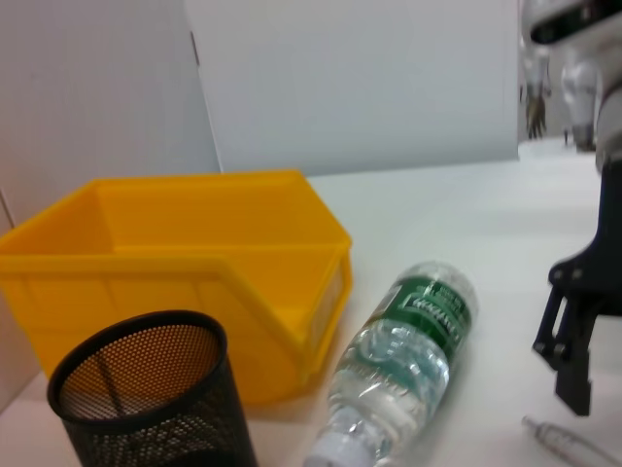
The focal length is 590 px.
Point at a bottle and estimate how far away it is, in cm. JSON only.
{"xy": [394, 370], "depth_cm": 32.6}
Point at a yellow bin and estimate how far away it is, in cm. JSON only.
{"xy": [247, 250], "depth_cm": 47.4}
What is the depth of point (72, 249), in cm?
46.2
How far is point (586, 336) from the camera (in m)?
0.268
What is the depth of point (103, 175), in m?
0.571
